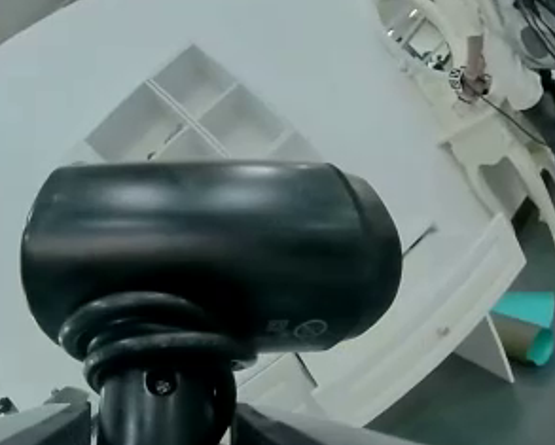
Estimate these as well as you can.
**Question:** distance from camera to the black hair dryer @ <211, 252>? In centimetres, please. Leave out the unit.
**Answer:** 8.9

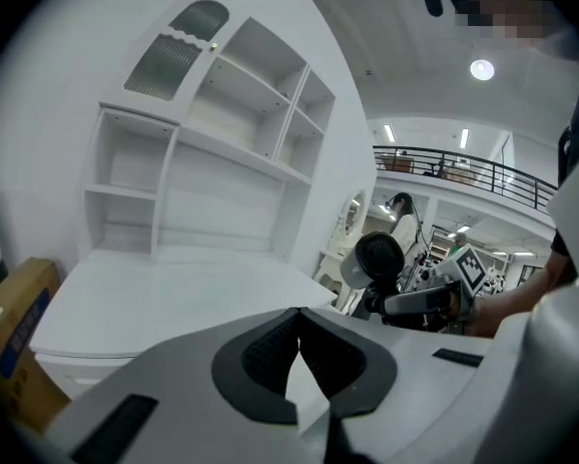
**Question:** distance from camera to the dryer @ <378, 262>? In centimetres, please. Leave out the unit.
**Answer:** 18.1

